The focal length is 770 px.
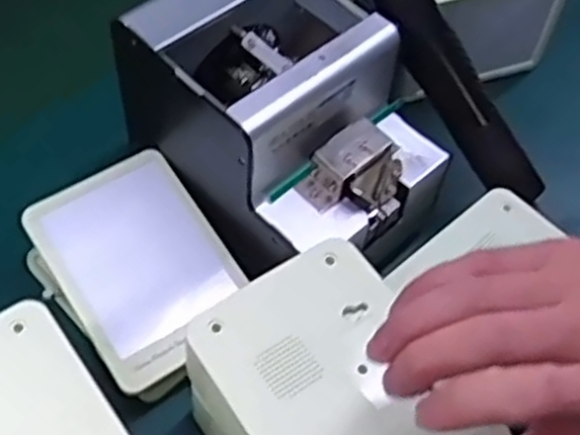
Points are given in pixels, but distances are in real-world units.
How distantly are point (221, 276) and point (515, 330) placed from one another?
0.237 metres

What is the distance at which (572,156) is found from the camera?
1042 mm

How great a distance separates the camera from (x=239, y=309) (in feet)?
1.266

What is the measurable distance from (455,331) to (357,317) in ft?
0.362

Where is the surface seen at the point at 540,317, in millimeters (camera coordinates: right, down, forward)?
(90, 36, 279)

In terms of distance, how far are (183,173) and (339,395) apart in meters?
0.202

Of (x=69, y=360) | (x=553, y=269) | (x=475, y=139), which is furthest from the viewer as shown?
(x=475, y=139)

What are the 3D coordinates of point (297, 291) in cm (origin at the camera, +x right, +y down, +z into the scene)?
(0.4, 3.8, 39.4)

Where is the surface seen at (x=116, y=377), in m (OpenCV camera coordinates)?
(-0.100, 0.092, 0.441)

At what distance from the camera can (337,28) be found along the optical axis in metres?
0.485

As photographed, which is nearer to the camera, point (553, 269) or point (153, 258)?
point (553, 269)

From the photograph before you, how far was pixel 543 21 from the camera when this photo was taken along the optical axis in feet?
1.924

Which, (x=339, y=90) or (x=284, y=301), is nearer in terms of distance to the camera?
(x=284, y=301)

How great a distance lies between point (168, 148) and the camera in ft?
1.644

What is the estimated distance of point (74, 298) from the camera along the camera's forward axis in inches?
18.13

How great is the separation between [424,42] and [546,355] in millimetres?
277

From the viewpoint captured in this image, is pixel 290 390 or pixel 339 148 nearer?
pixel 290 390

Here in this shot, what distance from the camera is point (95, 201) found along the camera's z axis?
0.486m

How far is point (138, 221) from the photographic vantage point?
19.17 inches

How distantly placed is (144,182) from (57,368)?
166mm

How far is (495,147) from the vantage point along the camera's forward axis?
1.680 ft

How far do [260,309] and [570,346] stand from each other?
160mm

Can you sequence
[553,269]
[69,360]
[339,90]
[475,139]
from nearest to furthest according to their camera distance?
[553,269] < [69,360] < [339,90] < [475,139]
